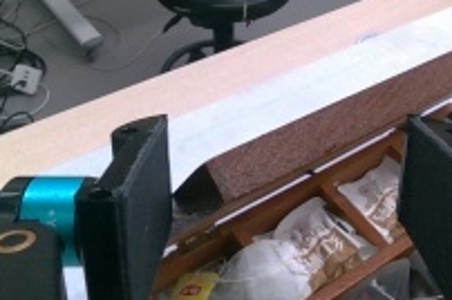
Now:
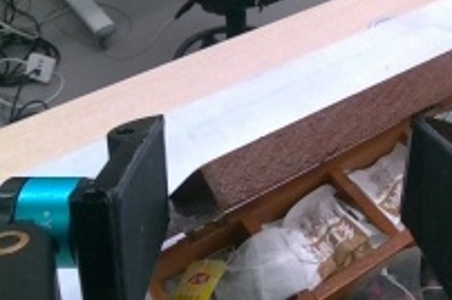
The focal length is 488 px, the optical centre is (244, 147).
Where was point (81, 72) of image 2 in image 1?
[67, 84]
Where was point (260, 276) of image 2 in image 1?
[252, 287]
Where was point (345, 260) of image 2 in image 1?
[335, 272]
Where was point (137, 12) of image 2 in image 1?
[124, 25]
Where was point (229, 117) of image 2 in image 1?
[219, 130]
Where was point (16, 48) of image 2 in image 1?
[2, 59]
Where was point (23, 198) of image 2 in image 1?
moved
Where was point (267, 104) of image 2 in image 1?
[257, 117]
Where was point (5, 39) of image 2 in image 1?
out of view
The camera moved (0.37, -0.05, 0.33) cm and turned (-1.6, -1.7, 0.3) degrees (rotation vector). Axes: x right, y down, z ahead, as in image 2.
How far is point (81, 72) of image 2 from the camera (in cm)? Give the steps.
In image 1: (67, 84)
Lens distortion: small
With the camera's turn undone = (67, 84) rotated by (1.6, 1.7, -0.3) degrees = (82, 72)
Shift in x = 82 - 81 = 1 px, too small to triangulate
Depth by eye ~ 146.0 cm
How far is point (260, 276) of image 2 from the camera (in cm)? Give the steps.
In image 1: (252, 287)
Lens distortion: small
With the camera's turn undone = (252, 287) rotated by (1.6, 1.7, -0.3) degrees = (267, 272)
Shift in x = 267 - 260 = 7 px, too small to triangulate
Depth by eye ~ 24.9 cm
